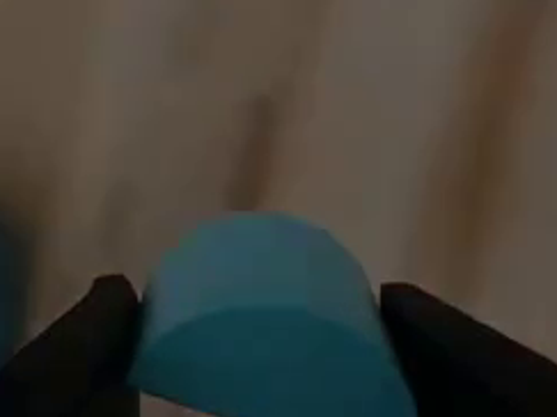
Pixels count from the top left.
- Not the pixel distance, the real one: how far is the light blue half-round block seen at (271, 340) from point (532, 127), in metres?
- About 0.167 metres apart.
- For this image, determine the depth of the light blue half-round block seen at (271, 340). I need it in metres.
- It's about 0.083 metres away.
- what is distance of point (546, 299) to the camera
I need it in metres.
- I'd say 0.234 metres.
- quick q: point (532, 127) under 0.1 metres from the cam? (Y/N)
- N
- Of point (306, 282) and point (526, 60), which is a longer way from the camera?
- Point (526, 60) is deeper.
